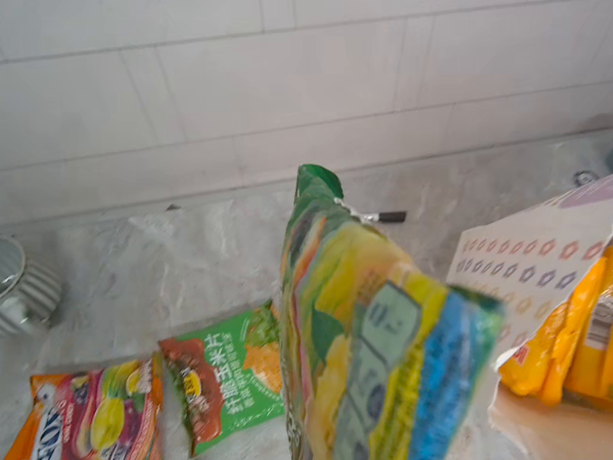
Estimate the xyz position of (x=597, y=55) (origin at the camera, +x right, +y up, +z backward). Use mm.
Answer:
(444, 243, -609)

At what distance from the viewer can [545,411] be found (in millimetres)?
300

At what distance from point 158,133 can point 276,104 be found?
16.1 centimetres

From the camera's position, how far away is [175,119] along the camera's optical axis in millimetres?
570

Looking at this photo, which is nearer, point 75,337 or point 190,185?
point 75,337

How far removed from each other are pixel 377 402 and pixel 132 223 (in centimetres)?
59.7

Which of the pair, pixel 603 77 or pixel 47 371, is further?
pixel 603 77

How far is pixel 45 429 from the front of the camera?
0.42 m

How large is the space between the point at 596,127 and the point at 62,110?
0.84 meters

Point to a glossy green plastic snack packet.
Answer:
[366,365]

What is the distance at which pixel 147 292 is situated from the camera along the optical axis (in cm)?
52.9

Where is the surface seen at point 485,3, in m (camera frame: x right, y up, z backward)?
(0.228, 0.261, -0.531)

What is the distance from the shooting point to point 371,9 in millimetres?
515

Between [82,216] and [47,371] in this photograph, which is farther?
[82,216]

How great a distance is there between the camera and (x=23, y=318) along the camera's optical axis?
1.541 ft

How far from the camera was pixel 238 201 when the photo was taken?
2.020 ft

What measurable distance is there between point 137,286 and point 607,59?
2.492 feet

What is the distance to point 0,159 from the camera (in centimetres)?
56.7

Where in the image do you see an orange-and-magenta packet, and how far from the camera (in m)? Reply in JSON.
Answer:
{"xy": [84, 426], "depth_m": 0.403}
